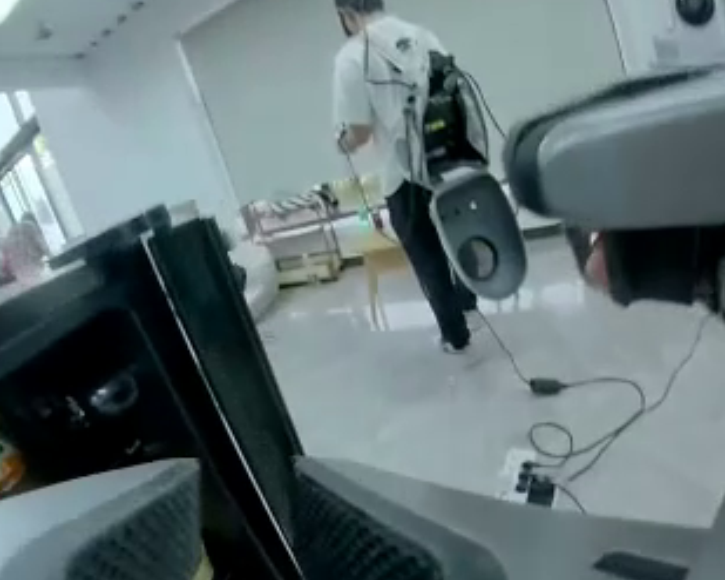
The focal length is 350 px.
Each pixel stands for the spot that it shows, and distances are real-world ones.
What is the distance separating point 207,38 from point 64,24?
1436 millimetres

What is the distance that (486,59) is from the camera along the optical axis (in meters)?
2.94

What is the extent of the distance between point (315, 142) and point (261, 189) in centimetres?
76.7

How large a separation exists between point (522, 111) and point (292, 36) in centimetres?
218.9

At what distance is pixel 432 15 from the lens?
2.77m

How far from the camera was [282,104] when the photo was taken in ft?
10.37

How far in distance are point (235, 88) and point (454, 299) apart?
285.5 centimetres

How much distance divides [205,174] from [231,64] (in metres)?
1.20

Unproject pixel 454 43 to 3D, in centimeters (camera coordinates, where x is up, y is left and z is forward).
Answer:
(213.5, -92.4, 288.9)

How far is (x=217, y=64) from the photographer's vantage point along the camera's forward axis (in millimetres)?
2952

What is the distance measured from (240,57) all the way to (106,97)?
5.540ft

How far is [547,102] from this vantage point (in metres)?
3.04

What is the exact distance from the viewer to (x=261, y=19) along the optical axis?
108.05 inches

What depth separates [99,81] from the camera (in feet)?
9.46

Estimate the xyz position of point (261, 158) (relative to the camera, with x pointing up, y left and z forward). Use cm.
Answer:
(137.7, 98.6, 343.5)

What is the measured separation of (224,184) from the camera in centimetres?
351.6

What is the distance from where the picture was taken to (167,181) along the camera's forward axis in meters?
3.50

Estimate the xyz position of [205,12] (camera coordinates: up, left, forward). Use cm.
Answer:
(268.5, 130.0, 262.8)
